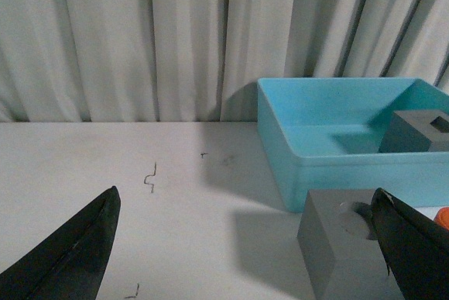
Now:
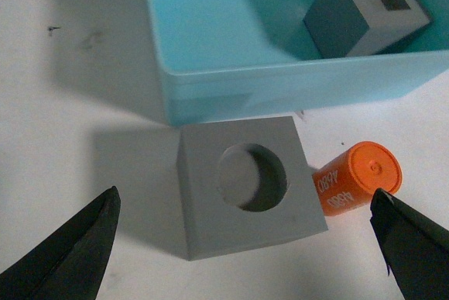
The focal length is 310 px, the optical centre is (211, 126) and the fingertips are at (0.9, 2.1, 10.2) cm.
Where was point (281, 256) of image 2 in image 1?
out of view
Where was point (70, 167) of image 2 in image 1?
[221, 233]
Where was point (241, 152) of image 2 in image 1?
[352, 212]
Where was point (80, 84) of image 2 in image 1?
[223, 184]
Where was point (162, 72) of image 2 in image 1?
[293, 156]
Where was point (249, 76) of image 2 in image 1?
[350, 162]
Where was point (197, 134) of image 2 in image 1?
[319, 194]
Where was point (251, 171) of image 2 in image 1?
[362, 224]
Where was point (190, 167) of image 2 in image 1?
[318, 211]
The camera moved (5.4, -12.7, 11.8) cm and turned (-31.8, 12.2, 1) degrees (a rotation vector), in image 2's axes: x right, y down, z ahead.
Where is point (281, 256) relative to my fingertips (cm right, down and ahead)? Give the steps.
In image 1: out of view, so can't triangulate
Depth by eye ≈ 27.1 cm
Right of the camera = (x - centre x) × depth / focal length = (281 - 211) × 27.1 / 310 = 6.1 cm
Down from the camera = (y - centre y) × depth / focal length = (256 - 126) × 27.1 / 310 = 11.4 cm
From the fingertips = (right, down, depth) - fingertips = (6.1, 11.4, 27.1) - (0.9, 2.1, 10.2) = (5.2, 9.3, 16.9) cm
Between the fingers? no
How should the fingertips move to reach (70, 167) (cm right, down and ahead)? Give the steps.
In image 1: (221, 233)
Lens distortion: small
Without the rotation = (221, 233) rotated by (31.8, -12.2, -1) degrees = (154, 56)
Shift in y = 56 - 167 = -111 px
Pixels from centre = 56 - 126 = -70 px
Depth = (focal length × move down - pixels from centre × move ahead) / shift = (310 × (-12.7) - (-70) × 11.8) / (-111) = (-3937 - (-826)) / (-111) = -3111 / (-111) = 28.0 cm
Right of the camera = (x - centre x) × depth / focal length = (70 - 211) × 28.0 / 310 = -12.7 cm
Down from the camera = (y - centre y) × depth / focal length = (167 - 126) × 28.0 / 310 = 3.7 cm
From the fingertips = (right, down, depth) - fingertips = (-12.7, 3.7, 28.0) - (0.9, 2.1, 10.2) = (-13.6, 1.6, 17.8) cm
Between the fingers? no
